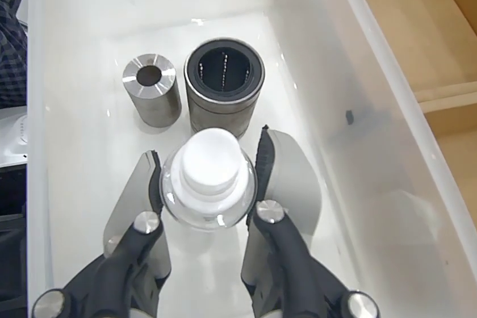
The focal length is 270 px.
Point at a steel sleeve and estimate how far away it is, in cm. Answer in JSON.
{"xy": [150, 90], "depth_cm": 19.2}
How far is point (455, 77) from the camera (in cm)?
25.0
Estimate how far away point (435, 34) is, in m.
0.27
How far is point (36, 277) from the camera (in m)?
0.11
